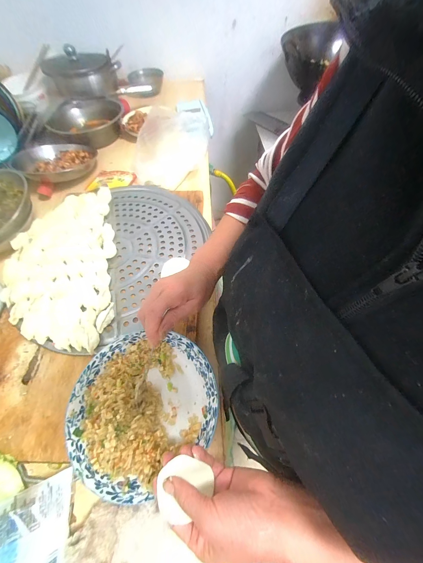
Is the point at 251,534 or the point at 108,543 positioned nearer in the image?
the point at 251,534

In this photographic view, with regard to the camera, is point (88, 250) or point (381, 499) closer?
point (381, 499)

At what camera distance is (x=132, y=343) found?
36.0 cm

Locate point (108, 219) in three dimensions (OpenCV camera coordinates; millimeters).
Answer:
(-250, -149, 540)

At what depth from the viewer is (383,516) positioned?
0.131m

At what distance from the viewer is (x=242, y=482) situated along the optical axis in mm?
226

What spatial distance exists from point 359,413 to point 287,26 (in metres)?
1.376

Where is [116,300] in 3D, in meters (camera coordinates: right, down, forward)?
(-0.181, 0.037, 0.428)

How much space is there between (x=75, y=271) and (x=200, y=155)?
16.79 inches

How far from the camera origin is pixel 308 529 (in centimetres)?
18.2

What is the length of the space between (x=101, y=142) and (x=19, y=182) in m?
0.344

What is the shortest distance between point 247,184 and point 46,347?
436mm

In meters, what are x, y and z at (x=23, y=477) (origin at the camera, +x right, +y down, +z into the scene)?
(-0.253, 0.265, 0.302)

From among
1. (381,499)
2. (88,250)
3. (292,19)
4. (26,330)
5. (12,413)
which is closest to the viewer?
(381,499)

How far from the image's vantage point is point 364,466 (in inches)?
5.20

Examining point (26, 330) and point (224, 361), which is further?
point (26, 330)

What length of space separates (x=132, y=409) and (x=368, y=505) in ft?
0.904

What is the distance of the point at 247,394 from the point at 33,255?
0.501 meters

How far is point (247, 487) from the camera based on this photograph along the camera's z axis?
0.708ft

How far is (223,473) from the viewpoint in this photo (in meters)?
0.250

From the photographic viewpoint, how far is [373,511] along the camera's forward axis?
13.5 cm

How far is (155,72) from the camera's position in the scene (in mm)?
969

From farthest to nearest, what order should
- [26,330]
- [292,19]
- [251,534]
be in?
[292,19] > [26,330] > [251,534]
